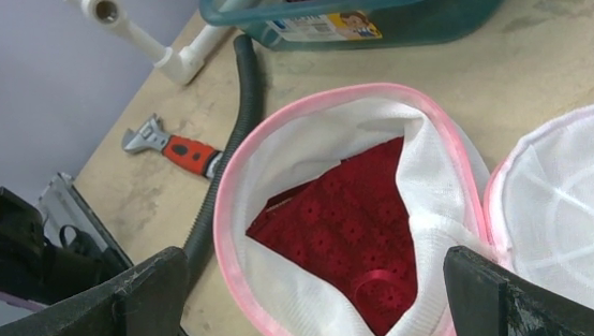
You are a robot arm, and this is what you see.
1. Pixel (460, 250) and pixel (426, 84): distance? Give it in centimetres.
approximately 28.6cm
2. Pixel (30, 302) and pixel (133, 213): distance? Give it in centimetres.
approximately 15.2cm
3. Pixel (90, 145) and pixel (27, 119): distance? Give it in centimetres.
approximately 9.6cm
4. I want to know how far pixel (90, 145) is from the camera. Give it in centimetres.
approximately 77.8cm
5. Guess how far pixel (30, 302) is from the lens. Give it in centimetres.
approximately 47.5cm
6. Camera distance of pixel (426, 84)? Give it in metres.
approximately 0.398m
